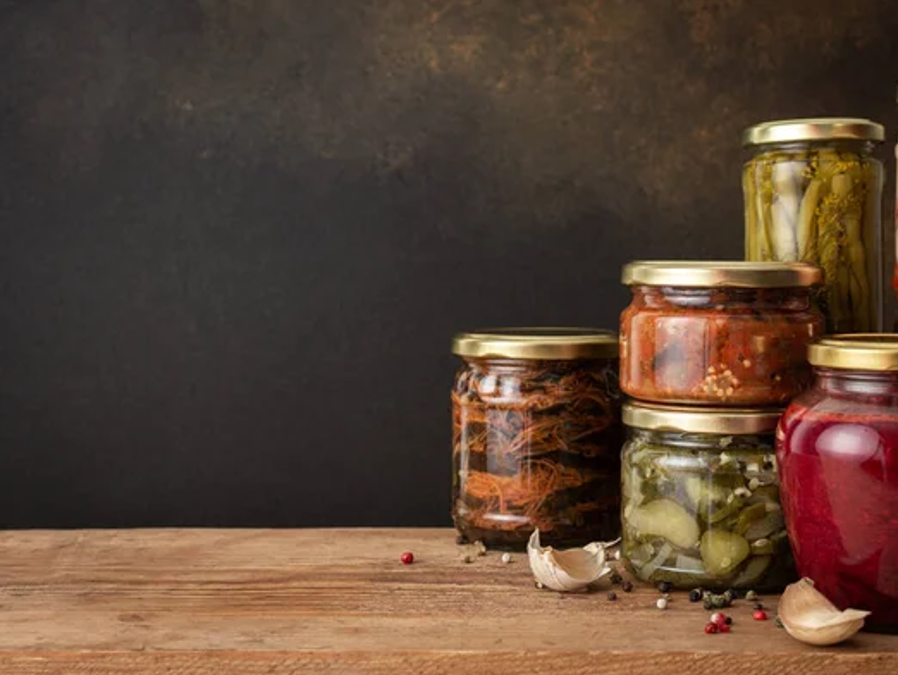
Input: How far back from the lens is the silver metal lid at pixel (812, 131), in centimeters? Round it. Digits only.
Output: 91
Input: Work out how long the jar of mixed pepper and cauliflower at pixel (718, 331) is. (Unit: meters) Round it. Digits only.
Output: 0.09
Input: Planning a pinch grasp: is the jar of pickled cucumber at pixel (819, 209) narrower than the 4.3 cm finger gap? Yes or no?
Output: no
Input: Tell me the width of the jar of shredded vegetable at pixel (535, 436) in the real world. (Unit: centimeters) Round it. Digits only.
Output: 8
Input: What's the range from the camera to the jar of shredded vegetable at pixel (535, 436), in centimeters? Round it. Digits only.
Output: 93
